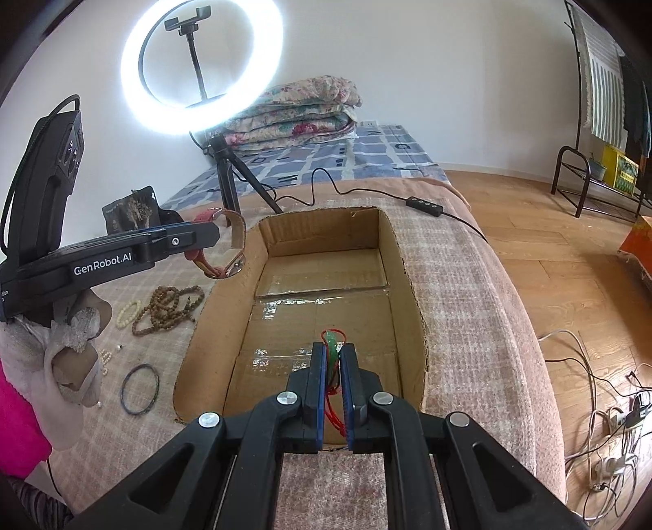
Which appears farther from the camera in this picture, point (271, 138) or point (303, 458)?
point (271, 138)

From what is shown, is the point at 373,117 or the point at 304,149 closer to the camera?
the point at 304,149

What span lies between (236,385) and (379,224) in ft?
0.801

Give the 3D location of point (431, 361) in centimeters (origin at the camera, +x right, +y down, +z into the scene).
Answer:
(9.4, 7.1, 20.5)

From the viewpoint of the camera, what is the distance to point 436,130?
4.170 feet

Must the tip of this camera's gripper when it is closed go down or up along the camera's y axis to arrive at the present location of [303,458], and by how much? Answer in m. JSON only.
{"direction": "down", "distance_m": 0.099}

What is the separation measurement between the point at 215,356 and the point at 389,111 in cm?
160.4

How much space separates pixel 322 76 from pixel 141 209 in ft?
3.062

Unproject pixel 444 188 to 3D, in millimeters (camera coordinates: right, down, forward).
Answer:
(257, -210, 482)

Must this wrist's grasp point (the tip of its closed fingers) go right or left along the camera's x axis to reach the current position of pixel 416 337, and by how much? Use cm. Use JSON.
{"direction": "right", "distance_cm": 6.1}

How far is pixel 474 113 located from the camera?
1118 millimetres

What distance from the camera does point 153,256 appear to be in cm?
10.2

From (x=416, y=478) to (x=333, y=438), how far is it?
144mm

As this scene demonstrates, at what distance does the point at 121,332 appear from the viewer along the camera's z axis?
29.0 centimetres

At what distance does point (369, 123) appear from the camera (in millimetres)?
1326

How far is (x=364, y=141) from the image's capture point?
0.956m

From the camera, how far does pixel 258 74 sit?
237mm

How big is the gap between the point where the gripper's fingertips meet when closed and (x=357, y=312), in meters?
0.130

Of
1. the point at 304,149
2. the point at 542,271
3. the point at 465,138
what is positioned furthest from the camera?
the point at 465,138

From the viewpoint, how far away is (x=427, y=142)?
4.404 ft

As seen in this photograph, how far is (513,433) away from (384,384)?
126mm

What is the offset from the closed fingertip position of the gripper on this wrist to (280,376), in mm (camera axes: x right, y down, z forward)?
(-44, 47, 85)

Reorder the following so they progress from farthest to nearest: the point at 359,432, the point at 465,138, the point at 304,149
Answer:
1. the point at 465,138
2. the point at 304,149
3. the point at 359,432

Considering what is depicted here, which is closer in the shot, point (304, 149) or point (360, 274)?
point (360, 274)

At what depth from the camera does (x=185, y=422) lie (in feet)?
0.443

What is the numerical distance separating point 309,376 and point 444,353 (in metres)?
0.168

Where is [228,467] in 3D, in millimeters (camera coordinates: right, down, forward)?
(-30, 55, 56)
